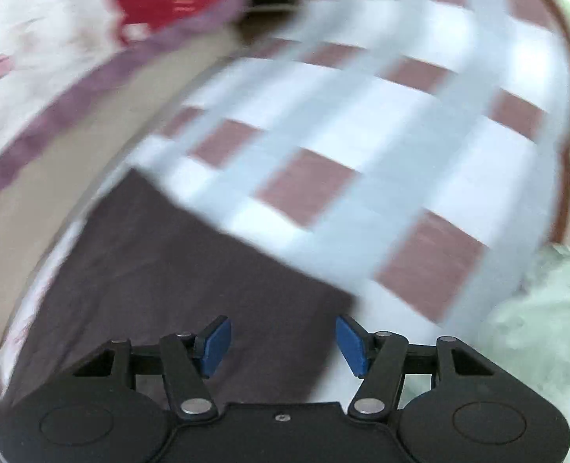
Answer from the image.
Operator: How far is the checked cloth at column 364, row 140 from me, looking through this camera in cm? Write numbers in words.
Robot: Twenty-six centimetres.
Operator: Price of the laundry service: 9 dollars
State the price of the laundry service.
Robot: 9 dollars
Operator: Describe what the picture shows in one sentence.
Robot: A black gripper with blue fingertips is over a dark piece of fabric lying on a white, grey and brown checked cloth, with a pale green item at the lower right and a floral fabric with a purple edge at the upper left.
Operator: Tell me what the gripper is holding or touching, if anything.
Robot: Nothing is clearly held between the gripper's fingers, though they are over or near the dark fabric.
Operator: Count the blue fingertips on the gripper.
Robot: There are two blue fingertips.
